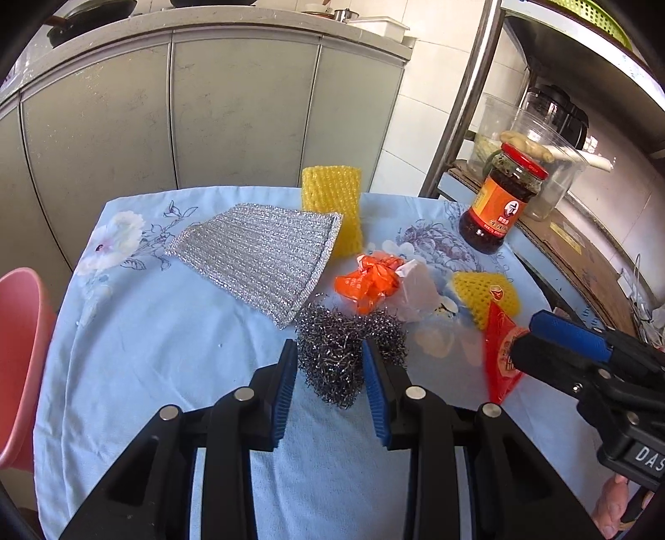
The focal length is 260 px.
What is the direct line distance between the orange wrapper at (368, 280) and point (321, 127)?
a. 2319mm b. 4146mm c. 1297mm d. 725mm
d

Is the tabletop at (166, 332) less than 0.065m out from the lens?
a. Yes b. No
b

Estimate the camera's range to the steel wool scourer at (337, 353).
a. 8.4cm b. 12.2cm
b

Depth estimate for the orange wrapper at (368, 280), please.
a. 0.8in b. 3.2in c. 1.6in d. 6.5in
d

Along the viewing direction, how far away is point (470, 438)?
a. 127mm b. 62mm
b

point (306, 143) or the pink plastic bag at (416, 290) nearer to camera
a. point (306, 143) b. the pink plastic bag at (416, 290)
b

